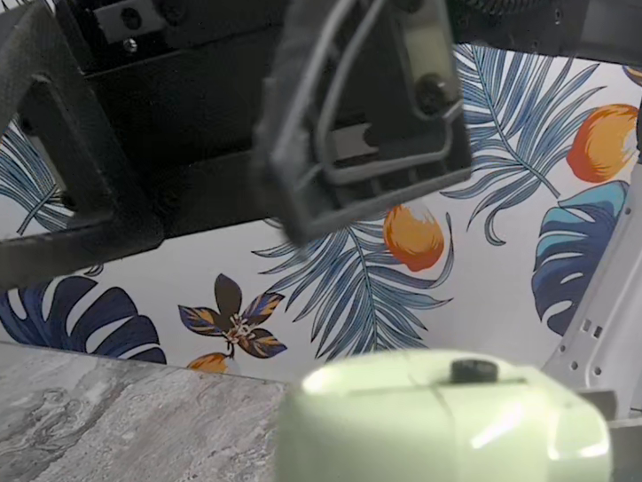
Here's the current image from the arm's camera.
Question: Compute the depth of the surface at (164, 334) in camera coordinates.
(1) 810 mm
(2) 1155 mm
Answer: (1)

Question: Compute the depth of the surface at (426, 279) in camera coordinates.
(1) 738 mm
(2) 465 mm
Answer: (1)

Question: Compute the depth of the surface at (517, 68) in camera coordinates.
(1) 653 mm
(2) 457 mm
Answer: (1)

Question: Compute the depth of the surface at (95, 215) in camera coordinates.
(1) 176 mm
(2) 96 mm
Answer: (1)

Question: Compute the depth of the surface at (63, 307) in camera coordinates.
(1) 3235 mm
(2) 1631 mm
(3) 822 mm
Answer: (3)

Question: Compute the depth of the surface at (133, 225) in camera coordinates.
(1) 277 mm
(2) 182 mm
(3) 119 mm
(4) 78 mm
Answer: (2)

